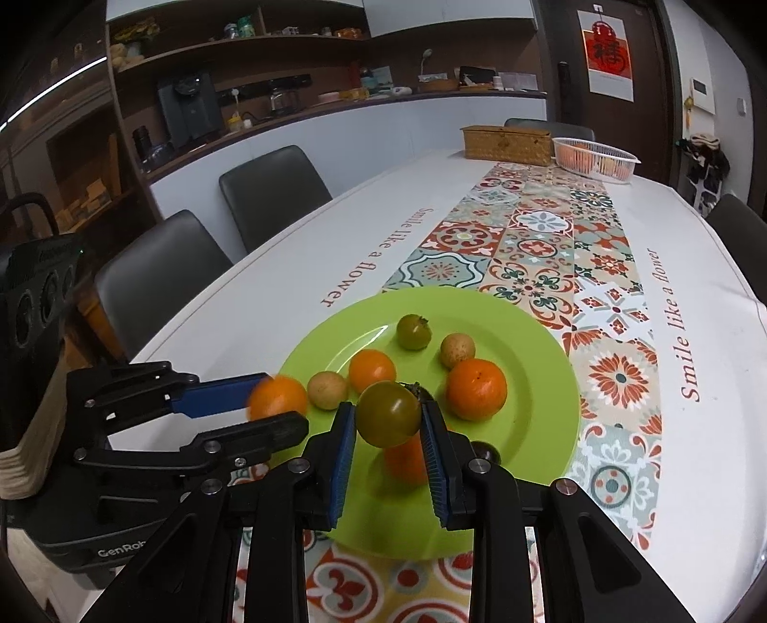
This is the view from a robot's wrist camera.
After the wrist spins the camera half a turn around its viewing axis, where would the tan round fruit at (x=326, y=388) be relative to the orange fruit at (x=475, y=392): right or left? right
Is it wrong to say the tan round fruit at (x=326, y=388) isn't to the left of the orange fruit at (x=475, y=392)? yes
